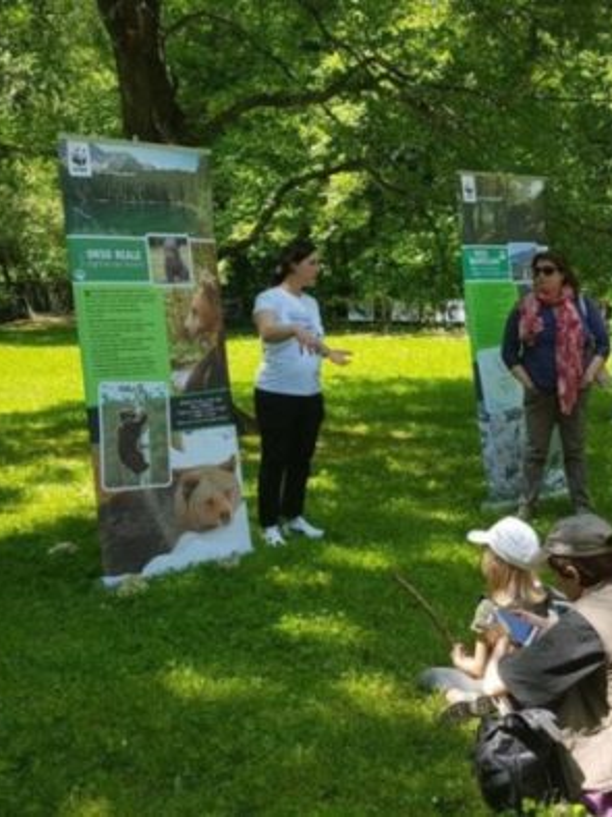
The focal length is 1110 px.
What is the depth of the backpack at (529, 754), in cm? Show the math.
Edge pixels: (522, 708), (522, 810)
Actual span ≈ 30.5 cm
Span in pixels = 810 − 708 = 102 px
Depth = focal length × actual span / span in pixels = 1110 × 30.5 / 102 = 331.9 cm
